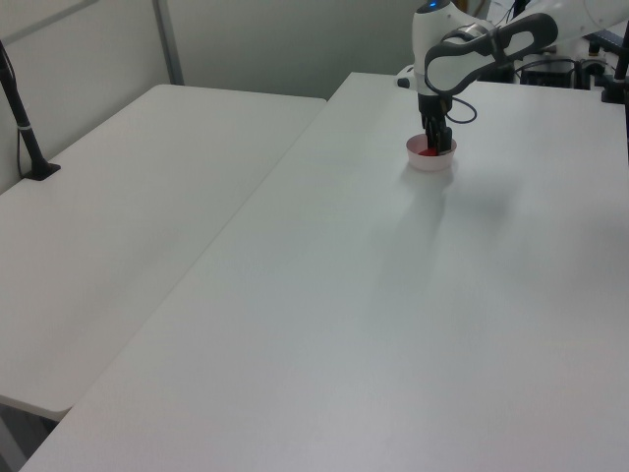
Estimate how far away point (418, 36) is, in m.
1.21
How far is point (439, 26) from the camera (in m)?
1.18
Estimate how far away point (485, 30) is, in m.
1.15
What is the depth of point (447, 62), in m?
1.10
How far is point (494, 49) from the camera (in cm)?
105.0
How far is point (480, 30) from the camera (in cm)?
114.7
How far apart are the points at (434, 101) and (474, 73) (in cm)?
19.8
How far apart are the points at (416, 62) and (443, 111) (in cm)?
12.5
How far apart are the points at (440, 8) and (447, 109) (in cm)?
22.5
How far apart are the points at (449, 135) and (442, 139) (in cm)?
1.7
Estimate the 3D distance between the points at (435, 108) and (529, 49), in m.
0.30
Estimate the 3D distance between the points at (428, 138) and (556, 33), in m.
0.46
